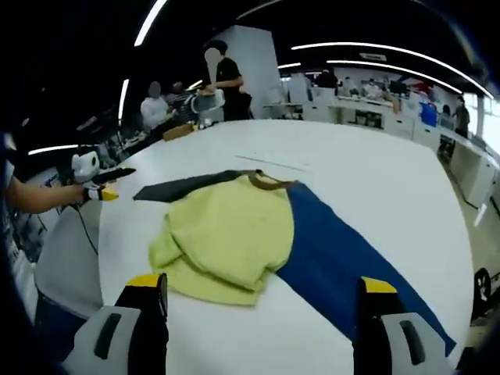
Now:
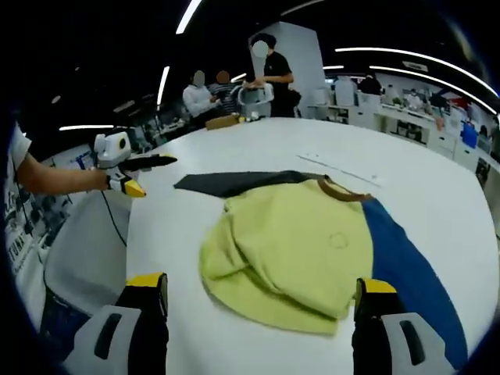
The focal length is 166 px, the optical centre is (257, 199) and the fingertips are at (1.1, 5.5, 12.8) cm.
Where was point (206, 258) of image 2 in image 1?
[155, 252]
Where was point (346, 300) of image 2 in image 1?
[260, 273]
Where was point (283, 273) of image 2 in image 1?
[210, 255]
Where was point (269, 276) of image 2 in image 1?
[196, 259]
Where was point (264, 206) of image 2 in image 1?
[200, 204]
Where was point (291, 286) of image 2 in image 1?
[216, 265]
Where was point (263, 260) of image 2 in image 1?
[193, 246]
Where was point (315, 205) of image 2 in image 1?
[244, 197]
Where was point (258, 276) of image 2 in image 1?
[190, 260]
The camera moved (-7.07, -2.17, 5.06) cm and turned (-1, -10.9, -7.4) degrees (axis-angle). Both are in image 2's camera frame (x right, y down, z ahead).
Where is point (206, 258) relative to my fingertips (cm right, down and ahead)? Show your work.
Match in image 1: (155, 252)
Lens distortion: too large to triangulate
Depth ~ 23.2 cm
Right of the camera ~ -7.7 cm
Down from the camera ~ 9.0 cm
Offset = (right, down, depth) - fingertips = (-7.7, 9.0, 23.2) - (1.1, 5.5, 12.8) = (-8.8, 3.5, 10.4) cm
If I closed now, would that point be between the fingertips? no
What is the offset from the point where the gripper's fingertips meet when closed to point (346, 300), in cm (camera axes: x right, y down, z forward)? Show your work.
Match in image 1: (260, 273)
Lens distortion: too large to triangulate
Depth ~ 14.7 cm
Right of the camera ~ 10.4 cm
Down from the camera ~ 11.8 cm
Offset = (right, down, depth) - fingertips = (10.4, 11.8, 14.7) - (1.1, 5.5, 12.8) = (9.3, 6.3, 1.9) cm
If I closed now, would that point be between the fingertips? no
